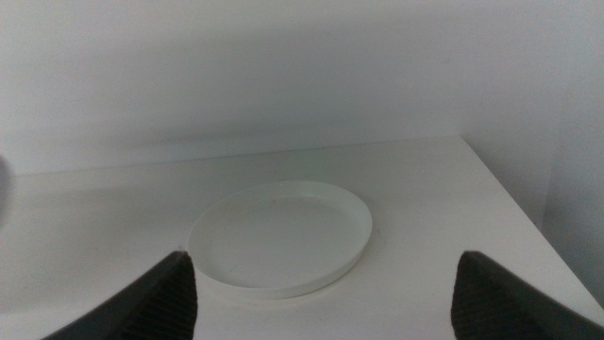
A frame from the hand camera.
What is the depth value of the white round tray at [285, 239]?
Approx. 442 millimetres
